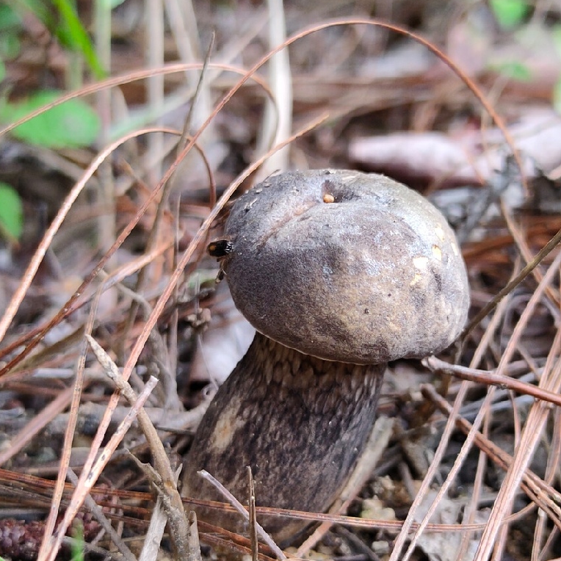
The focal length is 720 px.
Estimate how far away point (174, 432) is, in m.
0.17
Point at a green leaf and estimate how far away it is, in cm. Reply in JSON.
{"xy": [53, 122], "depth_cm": 21.1}
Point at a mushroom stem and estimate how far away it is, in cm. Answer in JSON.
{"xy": [283, 431], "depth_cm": 15.5}
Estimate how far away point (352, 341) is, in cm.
13.2
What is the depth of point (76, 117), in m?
0.22
